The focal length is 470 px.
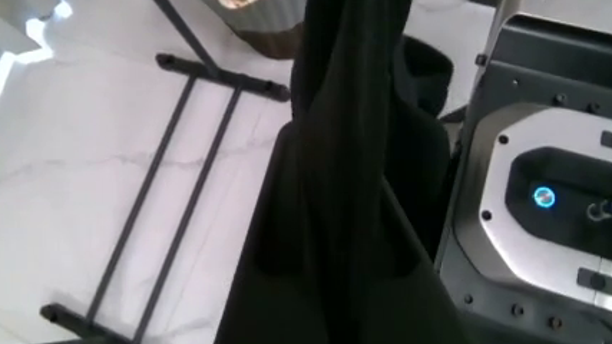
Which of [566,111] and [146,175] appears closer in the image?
[566,111]

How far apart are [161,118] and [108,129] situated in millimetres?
160

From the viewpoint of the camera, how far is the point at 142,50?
4.308 ft

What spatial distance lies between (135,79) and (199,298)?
0.641m

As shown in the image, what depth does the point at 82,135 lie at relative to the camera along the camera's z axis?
49.94 inches

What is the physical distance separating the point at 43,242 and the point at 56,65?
540mm

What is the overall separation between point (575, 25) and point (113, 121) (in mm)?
1167

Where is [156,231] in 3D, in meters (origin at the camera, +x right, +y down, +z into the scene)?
(-0.373, 0.149, 1.153)

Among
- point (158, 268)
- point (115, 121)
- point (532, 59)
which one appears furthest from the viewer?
point (115, 121)

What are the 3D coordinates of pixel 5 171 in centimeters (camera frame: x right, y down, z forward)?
(-86.1, -0.1, 127.5)

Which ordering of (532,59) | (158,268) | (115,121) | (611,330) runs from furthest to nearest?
1. (115,121)
2. (158,268)
3. (532,59)
4. (611,330)

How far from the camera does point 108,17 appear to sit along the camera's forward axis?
1370 millimetres

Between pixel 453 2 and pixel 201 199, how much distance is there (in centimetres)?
81.4

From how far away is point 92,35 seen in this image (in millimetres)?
1362

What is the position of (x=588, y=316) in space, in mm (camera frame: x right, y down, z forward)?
(197, 100, 342)

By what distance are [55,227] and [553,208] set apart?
120.7 centimetres

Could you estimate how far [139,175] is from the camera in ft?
3.954

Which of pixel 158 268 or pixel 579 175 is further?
pixel 158 268

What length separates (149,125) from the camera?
1.241 meters

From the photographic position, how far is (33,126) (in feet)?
4.279

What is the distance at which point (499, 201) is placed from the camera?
0.348 metres

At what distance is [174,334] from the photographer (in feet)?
3.534

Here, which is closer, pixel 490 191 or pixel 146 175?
pixel 490 191
